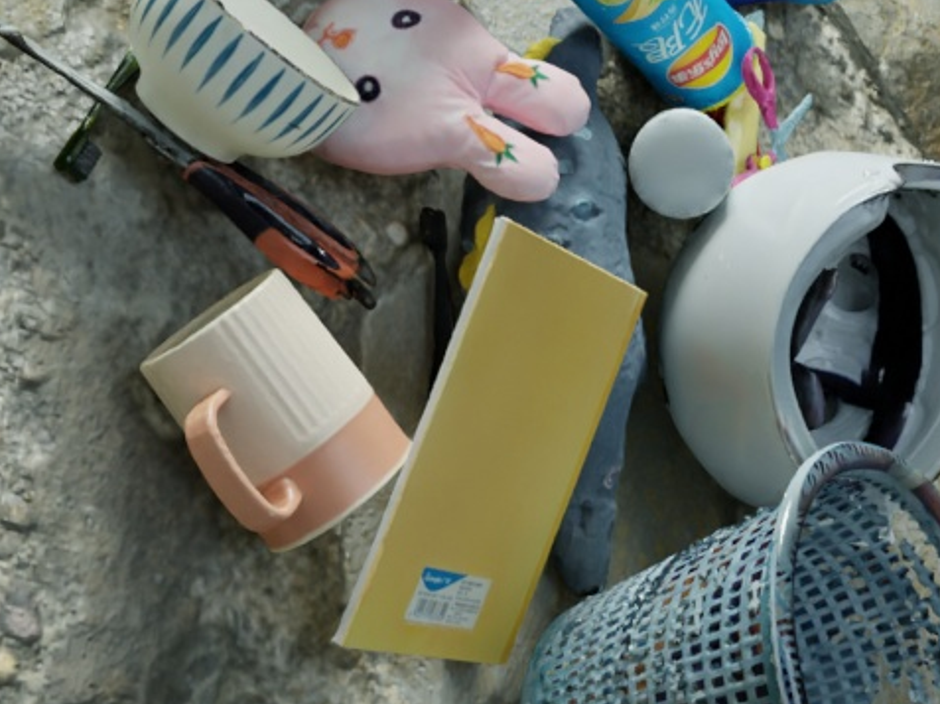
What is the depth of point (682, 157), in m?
1.015
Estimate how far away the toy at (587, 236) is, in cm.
99.4
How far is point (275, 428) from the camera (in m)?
0.781
